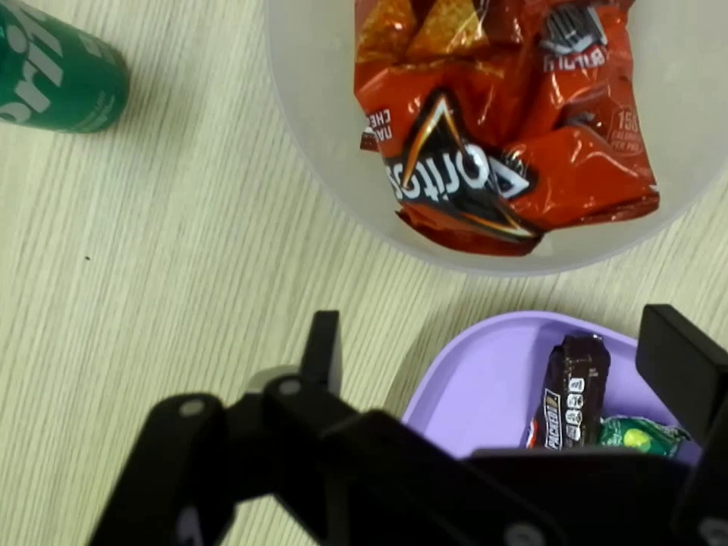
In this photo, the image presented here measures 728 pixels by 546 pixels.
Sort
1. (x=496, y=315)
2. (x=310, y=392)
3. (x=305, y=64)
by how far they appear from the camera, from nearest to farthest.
(x=310, y=392), (x=305, y=64), (x=496, y=315)

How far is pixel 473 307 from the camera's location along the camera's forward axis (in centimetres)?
32.3

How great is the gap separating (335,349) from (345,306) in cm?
19.6

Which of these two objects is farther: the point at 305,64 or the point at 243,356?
the point at 243,356

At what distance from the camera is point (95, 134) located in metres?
0.341

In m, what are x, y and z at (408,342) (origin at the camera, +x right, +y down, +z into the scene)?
(0.027, 0.041, 0.331)

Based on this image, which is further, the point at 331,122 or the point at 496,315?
the point at 496,315

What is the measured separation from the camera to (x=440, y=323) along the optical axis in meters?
0.327

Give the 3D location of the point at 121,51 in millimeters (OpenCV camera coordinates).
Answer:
(-141, -129, 331)

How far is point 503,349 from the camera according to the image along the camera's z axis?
32.2cm

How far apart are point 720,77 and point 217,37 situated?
26.6cm

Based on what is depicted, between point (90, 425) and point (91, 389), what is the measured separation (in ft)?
0.080

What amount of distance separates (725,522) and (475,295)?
0.253 metres

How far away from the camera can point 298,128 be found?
0.245 m

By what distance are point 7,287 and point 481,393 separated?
0.998ft

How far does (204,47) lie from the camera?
0.325 metres

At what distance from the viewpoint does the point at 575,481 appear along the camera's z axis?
3.54 inches

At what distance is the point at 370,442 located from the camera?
9.2 cm

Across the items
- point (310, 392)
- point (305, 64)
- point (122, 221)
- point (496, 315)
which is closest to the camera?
point (310, 392)

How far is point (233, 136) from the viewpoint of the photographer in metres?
0.330

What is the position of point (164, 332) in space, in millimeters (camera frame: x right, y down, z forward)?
(-124, 37, 351)

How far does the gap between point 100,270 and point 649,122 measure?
1.093 feet

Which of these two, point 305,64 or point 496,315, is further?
point 496,315
